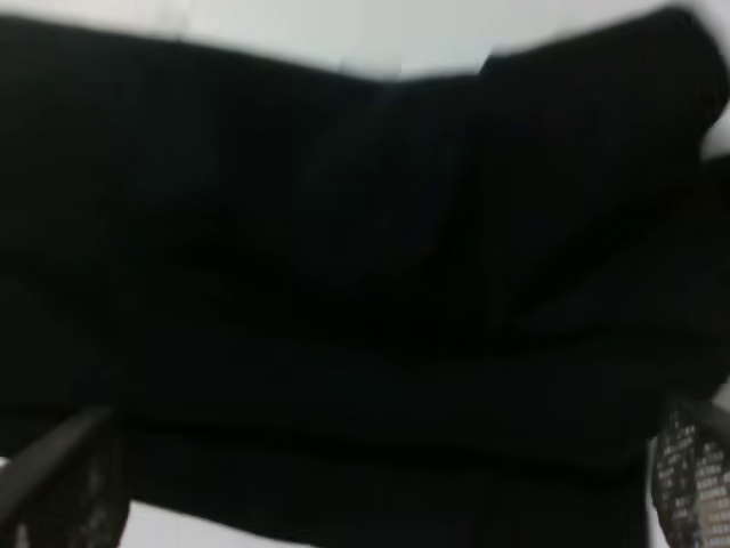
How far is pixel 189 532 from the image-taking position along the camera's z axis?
31.4 centimetres

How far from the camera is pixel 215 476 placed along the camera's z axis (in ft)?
1.014

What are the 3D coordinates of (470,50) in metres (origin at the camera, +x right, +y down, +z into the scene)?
(0.050, -0.110, 0.342)

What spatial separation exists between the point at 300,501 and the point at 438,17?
0.785 feet

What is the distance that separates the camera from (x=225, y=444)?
1.024ft

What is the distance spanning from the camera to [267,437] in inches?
12.18

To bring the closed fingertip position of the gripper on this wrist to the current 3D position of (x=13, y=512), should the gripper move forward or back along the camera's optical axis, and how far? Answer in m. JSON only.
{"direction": "back", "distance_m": 0.027}

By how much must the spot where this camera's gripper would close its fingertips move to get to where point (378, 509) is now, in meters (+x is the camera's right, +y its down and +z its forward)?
(0.002, 0.070, 0.179)

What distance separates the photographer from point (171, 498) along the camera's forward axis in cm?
31.1

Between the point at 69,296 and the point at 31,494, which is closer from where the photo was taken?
the point at 31,494

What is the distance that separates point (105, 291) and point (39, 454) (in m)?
0.242

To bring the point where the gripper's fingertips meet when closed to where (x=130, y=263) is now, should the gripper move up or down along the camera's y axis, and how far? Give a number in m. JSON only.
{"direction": "up", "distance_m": 0.035}

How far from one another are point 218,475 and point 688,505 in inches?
9.14

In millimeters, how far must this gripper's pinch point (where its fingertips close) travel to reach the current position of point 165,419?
219

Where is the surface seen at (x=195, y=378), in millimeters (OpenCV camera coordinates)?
(-77, 46, 312)

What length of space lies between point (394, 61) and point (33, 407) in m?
0.236

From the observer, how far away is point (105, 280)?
332 millimetres

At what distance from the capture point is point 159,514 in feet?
1.037

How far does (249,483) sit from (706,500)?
23.0 centimetres

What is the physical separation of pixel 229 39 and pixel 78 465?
287 millimetres

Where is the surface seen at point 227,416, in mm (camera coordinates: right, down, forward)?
(-62, 63, 310)

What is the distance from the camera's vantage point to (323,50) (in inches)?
13.76

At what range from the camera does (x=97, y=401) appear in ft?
1.050

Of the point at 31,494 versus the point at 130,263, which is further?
the point at 130,263
